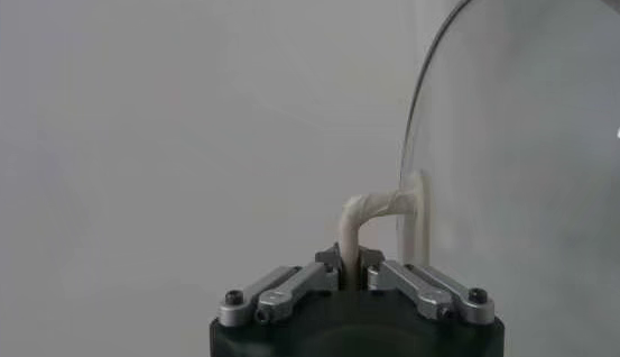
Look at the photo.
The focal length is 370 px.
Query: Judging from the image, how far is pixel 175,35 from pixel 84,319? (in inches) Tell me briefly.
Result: Straight-line distance, pixel 175,35 to pixel 84,319: 17.3 in.
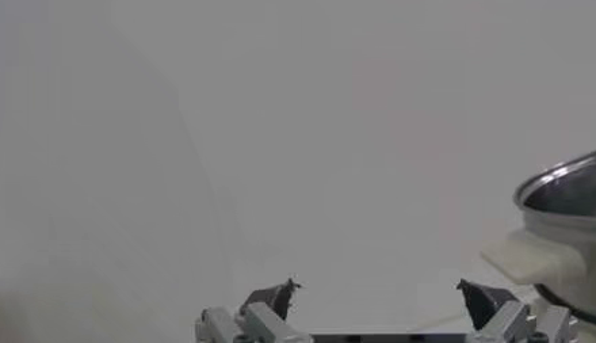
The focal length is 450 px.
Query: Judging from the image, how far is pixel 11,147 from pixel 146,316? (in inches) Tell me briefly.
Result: Straight-line distance, pixel 11,147 to pixel 146,316: 11.2 in.
